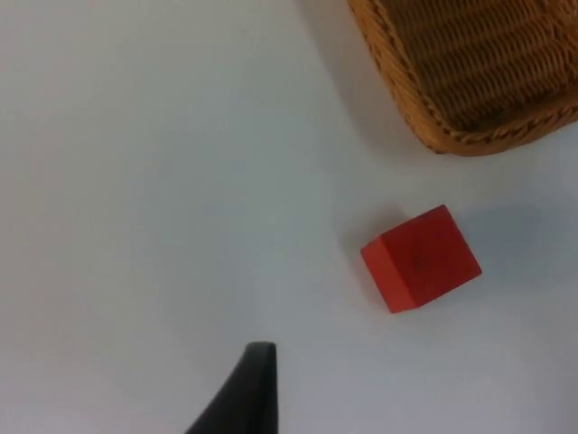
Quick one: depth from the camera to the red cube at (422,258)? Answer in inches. approx. 13.1 inches
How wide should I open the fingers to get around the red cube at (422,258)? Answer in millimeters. approx. 64 millimeters
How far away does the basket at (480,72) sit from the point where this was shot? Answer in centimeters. approx. 41.4 centimeters
